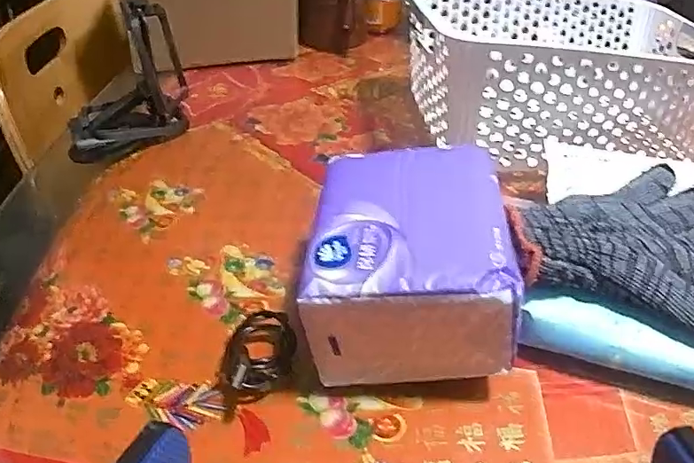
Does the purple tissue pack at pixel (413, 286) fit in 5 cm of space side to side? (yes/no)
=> no
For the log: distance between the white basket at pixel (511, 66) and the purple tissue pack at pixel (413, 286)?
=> approx 20.8 cm
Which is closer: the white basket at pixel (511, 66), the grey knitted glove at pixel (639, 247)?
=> The grey knitted glove, I think.
